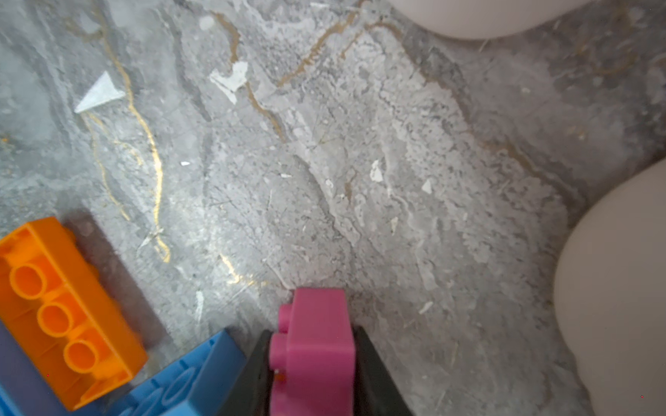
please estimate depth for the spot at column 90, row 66 Its depth is about 3.2 inches.
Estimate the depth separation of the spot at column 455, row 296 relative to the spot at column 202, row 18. by 1.0 inches
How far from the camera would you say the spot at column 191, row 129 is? It's about 3.4 inches away.
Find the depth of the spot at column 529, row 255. The camera is 4.1 inches from the spot at column 529, row 255.
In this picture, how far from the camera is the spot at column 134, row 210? 3.6 inches from the camera.
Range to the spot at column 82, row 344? 3.6 inches.
